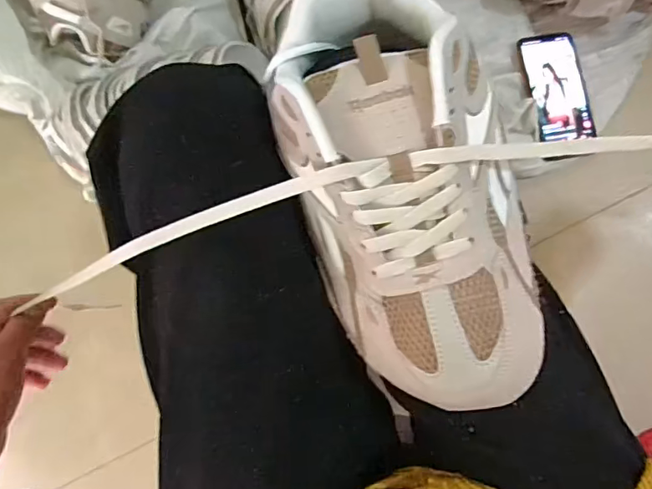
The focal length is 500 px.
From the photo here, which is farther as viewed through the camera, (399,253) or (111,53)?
(111,53)

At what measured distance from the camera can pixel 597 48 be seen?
62.3cm

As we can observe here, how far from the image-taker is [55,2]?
0.594 m

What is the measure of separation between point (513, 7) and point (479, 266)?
1.742 ft

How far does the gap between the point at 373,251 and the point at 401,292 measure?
2.7 cm

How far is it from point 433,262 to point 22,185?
0.794 m

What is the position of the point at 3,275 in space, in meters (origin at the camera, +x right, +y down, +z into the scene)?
(-0.509, 0.046, 0.811)

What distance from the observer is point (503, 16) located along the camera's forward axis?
64.3cm

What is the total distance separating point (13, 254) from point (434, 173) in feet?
2.614

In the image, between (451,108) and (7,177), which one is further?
(7,177)

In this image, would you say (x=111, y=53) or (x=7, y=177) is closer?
(x=111, y=53)

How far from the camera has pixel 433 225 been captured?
260 millimetres

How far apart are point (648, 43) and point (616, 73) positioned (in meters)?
0.054

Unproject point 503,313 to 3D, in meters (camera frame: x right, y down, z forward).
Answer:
(0.095, 0.036, 0.263)

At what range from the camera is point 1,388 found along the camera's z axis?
312mm

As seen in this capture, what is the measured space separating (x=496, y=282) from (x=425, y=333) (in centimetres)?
4.8

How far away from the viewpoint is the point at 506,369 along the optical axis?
0.258 m

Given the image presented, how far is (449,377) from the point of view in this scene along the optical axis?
10.25 inches

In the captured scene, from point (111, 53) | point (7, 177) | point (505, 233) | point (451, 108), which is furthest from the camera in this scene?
point (7, 177)

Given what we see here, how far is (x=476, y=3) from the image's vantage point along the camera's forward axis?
2.131 ft

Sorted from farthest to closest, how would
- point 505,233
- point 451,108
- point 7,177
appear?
point 7,177
point 505,233
point 451,108

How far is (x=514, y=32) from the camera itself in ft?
2.087

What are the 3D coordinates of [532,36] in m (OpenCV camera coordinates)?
(0.272, -0.275, 0.632)
